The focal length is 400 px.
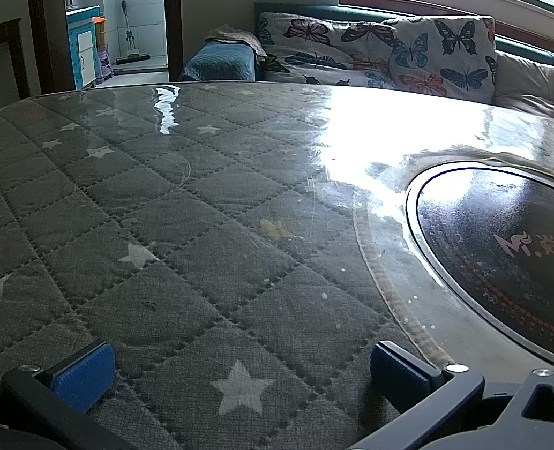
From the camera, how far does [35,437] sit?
0.057 m

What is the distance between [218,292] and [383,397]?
92 millimetres

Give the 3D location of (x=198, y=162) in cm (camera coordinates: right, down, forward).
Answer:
(-6.0, -4.9, 30.3)

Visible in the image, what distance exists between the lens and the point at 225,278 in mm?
198

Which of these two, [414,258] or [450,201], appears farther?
[450,201]

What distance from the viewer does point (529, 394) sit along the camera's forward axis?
7.8 centimetres

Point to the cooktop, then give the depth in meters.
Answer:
(535,274), 0.216 meters

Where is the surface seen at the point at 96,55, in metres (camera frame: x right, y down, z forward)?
(-1.506, -1.479, 2.944)

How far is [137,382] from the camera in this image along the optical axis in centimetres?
14.4

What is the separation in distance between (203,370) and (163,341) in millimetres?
24

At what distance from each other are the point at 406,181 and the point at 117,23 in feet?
14.296

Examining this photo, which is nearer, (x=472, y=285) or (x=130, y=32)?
(x=472, y=285)

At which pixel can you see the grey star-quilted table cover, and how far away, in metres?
[112,215], 0.241 metres

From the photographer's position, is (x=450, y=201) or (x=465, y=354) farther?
(x=450, y=201)

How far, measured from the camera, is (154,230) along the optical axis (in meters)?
0.230

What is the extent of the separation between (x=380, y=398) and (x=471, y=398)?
2.61 inches

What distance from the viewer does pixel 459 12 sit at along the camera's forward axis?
204.1cm

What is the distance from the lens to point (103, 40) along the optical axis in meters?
3.102

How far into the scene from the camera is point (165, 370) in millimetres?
150
